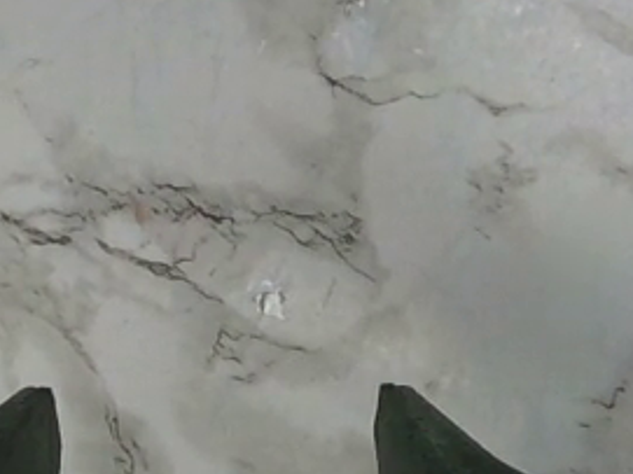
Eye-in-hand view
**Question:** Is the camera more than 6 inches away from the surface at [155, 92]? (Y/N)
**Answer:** Y

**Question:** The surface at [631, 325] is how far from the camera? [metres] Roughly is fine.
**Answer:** roughly 0.21 metres

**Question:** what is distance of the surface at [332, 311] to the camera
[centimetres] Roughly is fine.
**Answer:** roughly 24 centimetres

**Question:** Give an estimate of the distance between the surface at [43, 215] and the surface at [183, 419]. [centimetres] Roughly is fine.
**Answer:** roughly 8 centimetres

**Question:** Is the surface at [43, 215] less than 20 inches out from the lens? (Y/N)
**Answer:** Y

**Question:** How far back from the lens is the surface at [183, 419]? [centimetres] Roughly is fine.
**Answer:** roughly 26 centimetres

